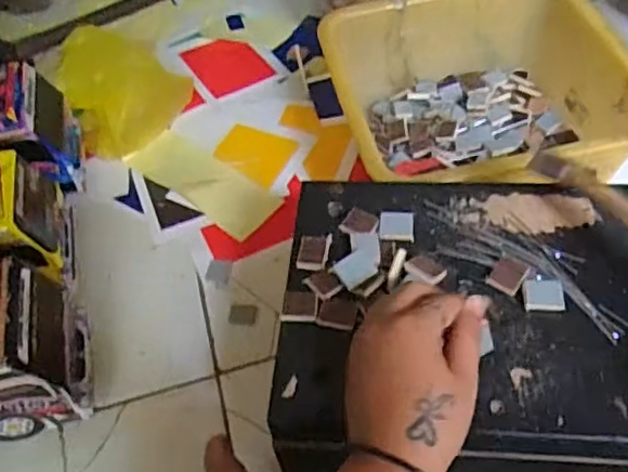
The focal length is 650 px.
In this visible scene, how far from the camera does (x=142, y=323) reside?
1.996ft

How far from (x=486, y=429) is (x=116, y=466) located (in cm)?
31.2

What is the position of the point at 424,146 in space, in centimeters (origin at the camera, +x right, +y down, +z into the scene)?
(11.7, -9.4, 68.3)

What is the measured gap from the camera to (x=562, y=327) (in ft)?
1.389

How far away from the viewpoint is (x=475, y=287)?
44.5 cm

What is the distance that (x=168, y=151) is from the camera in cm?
75.1

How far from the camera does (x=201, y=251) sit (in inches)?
26.03

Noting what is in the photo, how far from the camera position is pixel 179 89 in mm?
759

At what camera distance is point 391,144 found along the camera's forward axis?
69.8cm

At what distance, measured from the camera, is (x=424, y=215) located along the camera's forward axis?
1.610 feet

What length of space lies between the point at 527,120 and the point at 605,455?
0.410 m

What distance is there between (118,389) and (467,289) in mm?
317

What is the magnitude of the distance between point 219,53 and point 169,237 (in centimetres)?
31.4

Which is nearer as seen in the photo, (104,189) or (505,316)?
(505,316)

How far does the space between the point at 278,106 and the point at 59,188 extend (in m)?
0.272

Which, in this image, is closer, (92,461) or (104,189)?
(92,461)

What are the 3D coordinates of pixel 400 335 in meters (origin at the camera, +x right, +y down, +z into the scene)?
(0.046, 0.053, 0.346)

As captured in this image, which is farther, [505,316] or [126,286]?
[126,286]

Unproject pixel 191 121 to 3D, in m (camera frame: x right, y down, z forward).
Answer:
(-0.147, -0.136, 0.774)

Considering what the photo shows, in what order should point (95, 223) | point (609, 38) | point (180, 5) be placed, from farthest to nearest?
point (180, 5)
point (95, 223)
point (609, 38)

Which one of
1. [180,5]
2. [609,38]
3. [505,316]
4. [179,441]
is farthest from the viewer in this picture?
[180,5]

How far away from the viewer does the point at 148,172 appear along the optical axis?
729mm

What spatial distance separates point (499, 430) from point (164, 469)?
279mm
